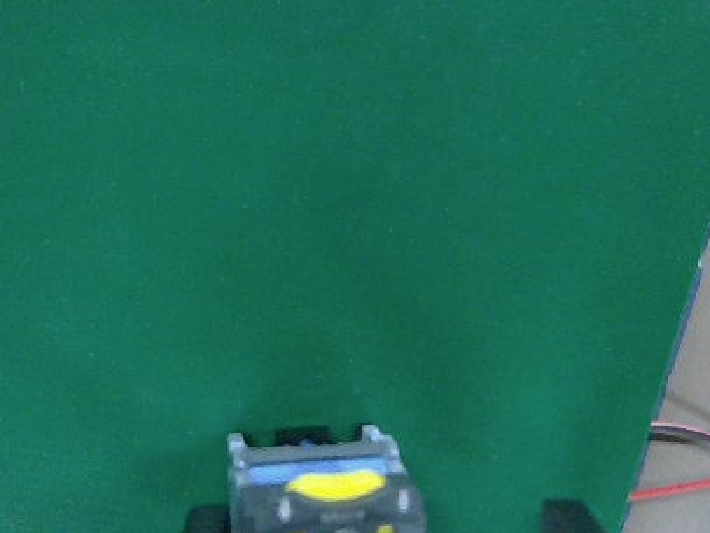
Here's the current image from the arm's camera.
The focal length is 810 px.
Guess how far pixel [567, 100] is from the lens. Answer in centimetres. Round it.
Pixel [567, 100] sits about 15 centimetres away.

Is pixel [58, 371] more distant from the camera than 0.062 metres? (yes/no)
Yes.

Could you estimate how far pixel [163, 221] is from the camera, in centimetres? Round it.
I'd say 15 centimetres.

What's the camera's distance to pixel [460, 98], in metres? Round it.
About 0.15 metres from the camera.

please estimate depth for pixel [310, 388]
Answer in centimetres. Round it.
Somewhere near 16 centimetres.

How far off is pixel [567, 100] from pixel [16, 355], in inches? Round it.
They're about 4 inches apart.

